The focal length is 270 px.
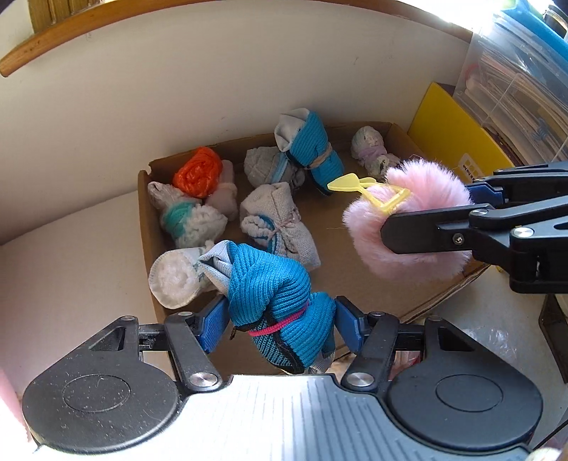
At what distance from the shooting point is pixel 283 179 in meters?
0.247

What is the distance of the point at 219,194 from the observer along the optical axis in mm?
237

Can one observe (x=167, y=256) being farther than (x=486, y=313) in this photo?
No

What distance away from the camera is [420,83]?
28.6 cm

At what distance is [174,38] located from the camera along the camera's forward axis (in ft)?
0.515

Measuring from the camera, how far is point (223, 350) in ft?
0.696

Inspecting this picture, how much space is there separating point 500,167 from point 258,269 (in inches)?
12.31

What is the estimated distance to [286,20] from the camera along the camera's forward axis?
177 mm

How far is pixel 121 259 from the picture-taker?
0.232 meters

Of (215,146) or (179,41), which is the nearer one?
(179,41)

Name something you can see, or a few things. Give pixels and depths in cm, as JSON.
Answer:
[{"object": "cardboard box", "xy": [359, 270], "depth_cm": 26.1}]

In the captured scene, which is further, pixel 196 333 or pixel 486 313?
pixel 486 313

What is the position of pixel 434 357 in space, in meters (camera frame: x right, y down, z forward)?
(0.045, 0.035, 0.067)

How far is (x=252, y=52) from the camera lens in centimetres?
19.8

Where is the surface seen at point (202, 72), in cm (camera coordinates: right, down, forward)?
(-8.0, -15.9, 19.7)

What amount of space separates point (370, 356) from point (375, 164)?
0.269 meters

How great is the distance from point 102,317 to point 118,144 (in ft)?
0.576

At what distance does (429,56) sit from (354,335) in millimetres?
357
